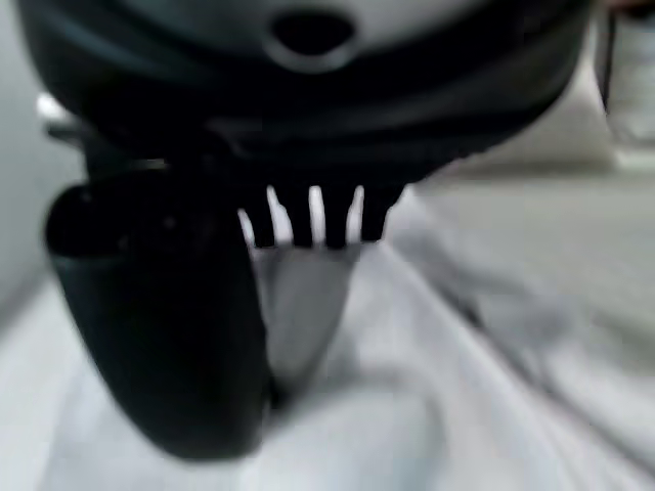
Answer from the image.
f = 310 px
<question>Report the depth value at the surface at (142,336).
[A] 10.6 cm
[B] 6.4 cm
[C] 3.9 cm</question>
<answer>[B] 6.4 cm</answer>
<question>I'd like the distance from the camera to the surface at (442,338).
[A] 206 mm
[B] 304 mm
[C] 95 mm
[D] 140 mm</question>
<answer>[C] 95 mm</answer>
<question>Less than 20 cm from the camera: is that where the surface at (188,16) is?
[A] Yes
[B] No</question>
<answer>[A] Yes</answer>
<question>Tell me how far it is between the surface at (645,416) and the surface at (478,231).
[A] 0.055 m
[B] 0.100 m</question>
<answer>[B] 0.100 m</answer>
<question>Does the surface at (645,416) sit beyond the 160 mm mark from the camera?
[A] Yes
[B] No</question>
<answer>[B] No</answer>
